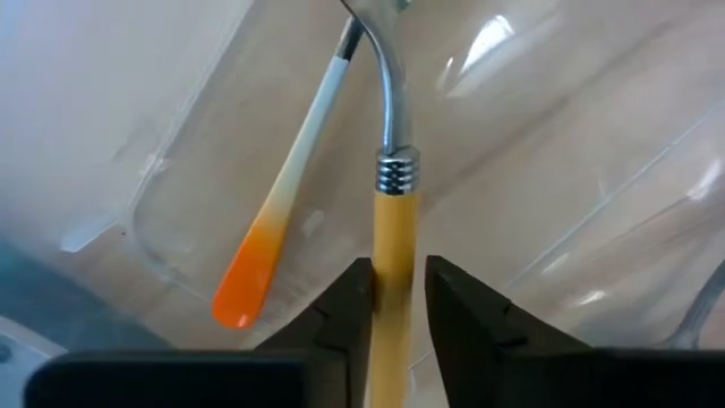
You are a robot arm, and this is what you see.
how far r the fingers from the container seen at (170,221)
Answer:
About 3.0 in straight-line.
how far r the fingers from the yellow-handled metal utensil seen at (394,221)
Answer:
About 0.9 in straight-line.
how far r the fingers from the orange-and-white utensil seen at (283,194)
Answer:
About 1.7 in straight-line.
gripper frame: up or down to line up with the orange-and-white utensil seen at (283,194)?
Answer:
Go up.
